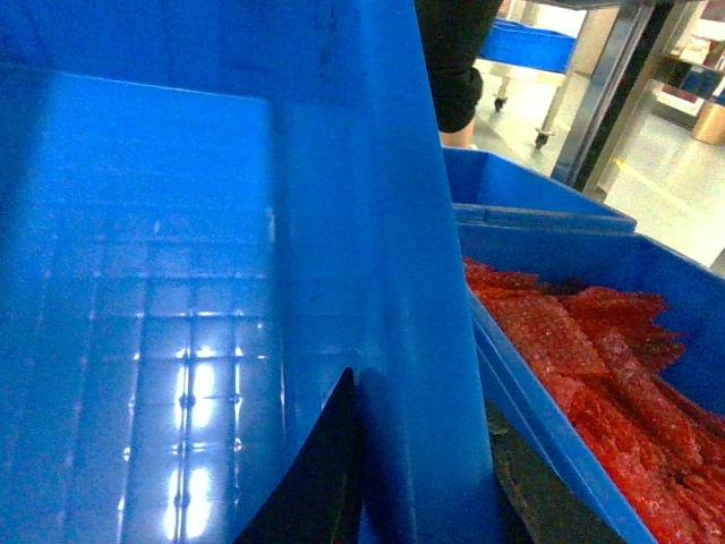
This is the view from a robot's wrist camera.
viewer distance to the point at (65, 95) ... 26 cm
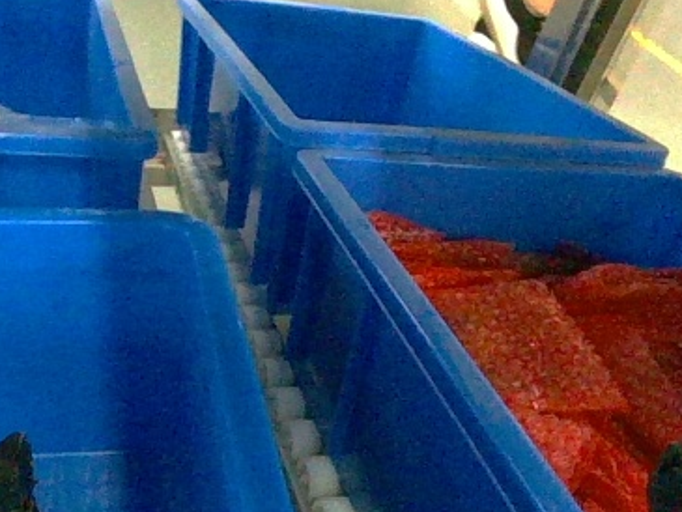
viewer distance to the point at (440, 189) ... 59 cm
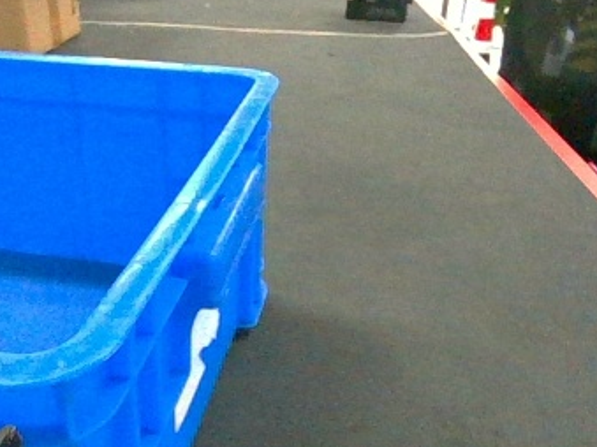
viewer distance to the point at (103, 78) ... 48 cm
